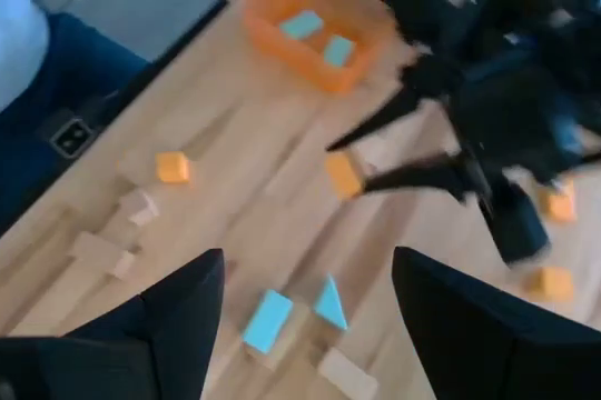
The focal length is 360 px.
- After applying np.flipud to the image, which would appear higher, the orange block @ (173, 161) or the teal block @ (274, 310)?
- the teal block
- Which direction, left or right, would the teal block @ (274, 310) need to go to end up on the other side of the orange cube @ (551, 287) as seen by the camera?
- right
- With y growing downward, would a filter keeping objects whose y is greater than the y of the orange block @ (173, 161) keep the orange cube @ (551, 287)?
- yes
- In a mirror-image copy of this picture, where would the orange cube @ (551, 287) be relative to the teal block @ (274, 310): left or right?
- left
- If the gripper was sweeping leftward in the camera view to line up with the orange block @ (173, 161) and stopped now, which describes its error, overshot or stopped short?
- stopped short
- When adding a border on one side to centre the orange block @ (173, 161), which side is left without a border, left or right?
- right
